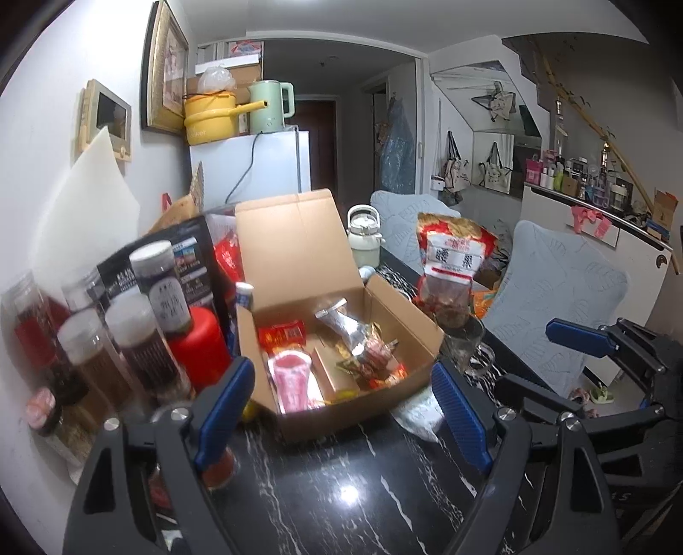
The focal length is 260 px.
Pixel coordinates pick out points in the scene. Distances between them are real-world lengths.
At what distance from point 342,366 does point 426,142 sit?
2.016 m

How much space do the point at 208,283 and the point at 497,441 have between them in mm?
453

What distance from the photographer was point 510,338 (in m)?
0.701

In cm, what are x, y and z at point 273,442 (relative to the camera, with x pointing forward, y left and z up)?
(32.4, 9.7, -22.2)

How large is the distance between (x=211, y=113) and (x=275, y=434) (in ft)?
3.438

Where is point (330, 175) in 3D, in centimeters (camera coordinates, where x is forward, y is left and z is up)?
(377.0, 15.8, 174.8)

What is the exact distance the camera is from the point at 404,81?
5.643 ft

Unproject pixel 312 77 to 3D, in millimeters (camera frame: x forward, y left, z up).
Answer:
(2286, 325, 2428)

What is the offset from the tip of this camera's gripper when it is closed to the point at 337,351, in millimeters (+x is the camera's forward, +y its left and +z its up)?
(343, 6, -80)

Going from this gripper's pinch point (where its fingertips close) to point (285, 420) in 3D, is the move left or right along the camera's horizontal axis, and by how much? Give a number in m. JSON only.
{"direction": "left", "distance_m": 0.067}

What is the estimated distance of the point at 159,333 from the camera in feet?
0.769

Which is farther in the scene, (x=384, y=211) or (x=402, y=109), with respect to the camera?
(x=402, y=109)

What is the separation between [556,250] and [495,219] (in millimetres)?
1665

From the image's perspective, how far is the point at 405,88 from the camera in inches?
68.71

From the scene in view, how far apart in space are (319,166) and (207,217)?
3488 millimetres

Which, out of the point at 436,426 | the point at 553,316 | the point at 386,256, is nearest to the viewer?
the point at 436,426

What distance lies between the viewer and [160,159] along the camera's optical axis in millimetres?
674

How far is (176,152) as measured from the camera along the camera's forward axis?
852 mm

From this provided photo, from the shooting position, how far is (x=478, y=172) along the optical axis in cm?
208.4

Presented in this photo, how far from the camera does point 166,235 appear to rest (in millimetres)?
343

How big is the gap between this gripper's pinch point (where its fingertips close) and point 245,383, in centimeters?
5.0

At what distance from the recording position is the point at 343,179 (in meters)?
3.708

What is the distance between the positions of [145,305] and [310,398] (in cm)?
27.2

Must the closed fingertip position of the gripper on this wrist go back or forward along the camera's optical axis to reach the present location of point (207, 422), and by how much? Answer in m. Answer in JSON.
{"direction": "back", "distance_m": 0.060}

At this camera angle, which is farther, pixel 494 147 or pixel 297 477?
pixel 494 147

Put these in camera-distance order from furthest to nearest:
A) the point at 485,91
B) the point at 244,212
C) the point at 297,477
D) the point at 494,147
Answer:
1. the point at 494,147
2. the point at 485,91
3. the point at 244,212
4. the point at 297,477

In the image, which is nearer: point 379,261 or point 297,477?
point 297,477
